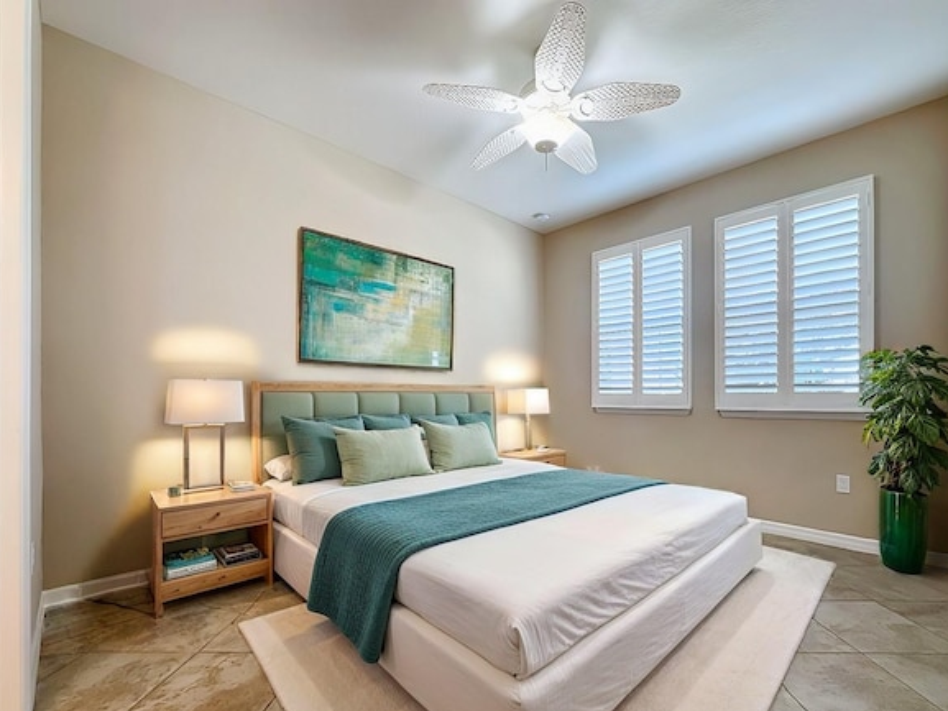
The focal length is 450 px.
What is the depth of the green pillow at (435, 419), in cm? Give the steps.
Opposite edges: (410, 419), (458, 419)
Actual size ≈ 38.9 cm
Size in the image = 458 − 410 = 48 px
Distance from the camera = focal length × actual size / size in the image = 450 × 38.9 / 48 = 364.7 cm
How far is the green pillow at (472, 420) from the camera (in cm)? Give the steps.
Opposite edges: (455, 414), (494, 431)
Actual size ≈ 37.4 cm
Size in the image = √((494 − 455)² + (431 − 414)²) = 43 px
Distance from the camera = focal length × actual size / size in the image = 450 × 37.4 / 43 = 391.4 cm
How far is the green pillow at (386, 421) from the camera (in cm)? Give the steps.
Opposite edges: (362, 422), (411, 421)
Actual size ≈ 35.6 cm
Size in the image = √((411 − 362)² + (422 − 421)²) = 49 px
Distance from the camera = focal length × actual size / size in the image = 450 × 35.6 / 49 = 326.9 cm
